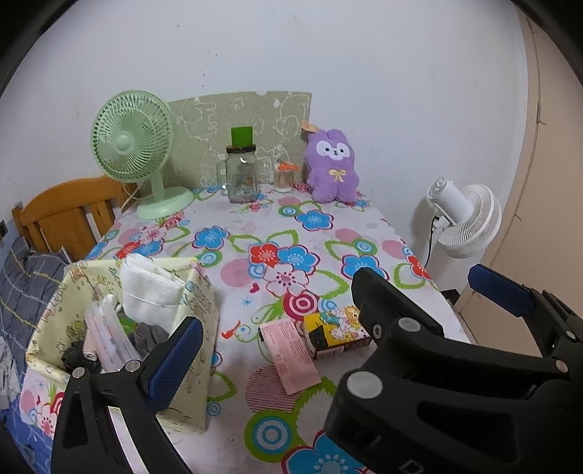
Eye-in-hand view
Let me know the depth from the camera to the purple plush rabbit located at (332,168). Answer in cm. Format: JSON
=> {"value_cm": 52.6}
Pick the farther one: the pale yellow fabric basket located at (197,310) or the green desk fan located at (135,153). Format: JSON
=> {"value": "green desk fan"}
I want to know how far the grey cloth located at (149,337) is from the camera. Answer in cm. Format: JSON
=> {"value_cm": 18.4}
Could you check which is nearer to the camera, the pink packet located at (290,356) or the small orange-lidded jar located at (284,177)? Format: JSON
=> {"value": "pink packet"}
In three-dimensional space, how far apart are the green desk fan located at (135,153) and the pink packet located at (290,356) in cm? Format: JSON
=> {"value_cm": 46.9}
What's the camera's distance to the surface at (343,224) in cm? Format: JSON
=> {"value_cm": 47.1}
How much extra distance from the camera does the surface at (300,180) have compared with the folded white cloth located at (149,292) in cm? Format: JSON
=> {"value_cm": 47.6}
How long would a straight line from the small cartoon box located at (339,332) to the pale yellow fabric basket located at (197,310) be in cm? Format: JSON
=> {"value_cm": 15.2}
